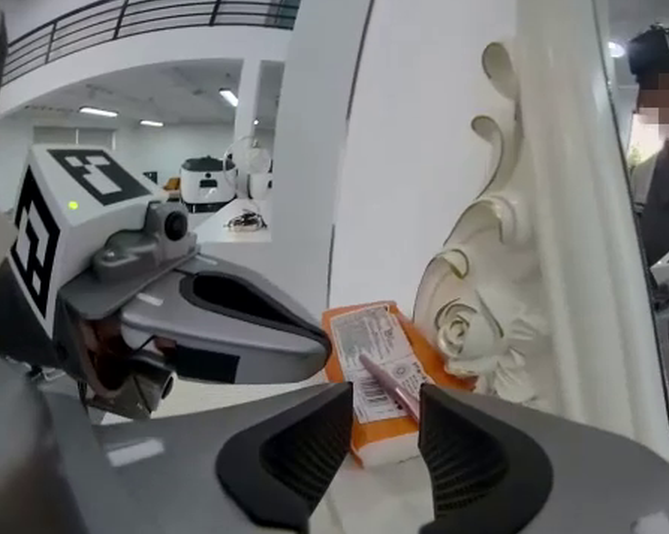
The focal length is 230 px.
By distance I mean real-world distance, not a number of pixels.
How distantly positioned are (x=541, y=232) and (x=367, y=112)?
59.9 centimetres

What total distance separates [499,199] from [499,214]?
1.1 cm

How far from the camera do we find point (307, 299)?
3.473 ft

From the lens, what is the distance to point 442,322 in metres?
0.17

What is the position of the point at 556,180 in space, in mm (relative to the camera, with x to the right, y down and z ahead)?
(111, -48, 78)

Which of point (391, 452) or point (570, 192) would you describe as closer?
point (570, 192)

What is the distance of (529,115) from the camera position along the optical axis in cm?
8.9

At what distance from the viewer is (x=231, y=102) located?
3.44 meters

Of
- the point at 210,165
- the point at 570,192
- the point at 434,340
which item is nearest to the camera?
the point at 570,192

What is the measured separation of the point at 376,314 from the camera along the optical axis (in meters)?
0.22

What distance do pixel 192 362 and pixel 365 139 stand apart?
59.9cm

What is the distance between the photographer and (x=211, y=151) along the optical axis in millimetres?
3758

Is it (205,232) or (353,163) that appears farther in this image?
(205,232)

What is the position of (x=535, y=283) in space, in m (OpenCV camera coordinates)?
(0.117, 0.009, 0.100)

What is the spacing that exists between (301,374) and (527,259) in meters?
0.15

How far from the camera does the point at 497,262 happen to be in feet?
0.43

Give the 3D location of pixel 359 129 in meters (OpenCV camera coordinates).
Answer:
(0.060, -0.406, 0.613)

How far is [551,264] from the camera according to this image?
0.08 m

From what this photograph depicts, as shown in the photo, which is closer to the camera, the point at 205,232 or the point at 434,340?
the point at 434,340

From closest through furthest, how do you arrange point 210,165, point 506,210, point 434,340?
point 506,210
point 434,340
point 210,165

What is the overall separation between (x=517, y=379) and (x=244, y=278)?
19.5 cm

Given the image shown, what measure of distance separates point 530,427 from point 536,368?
0.08 meters

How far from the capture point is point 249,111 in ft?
8.46
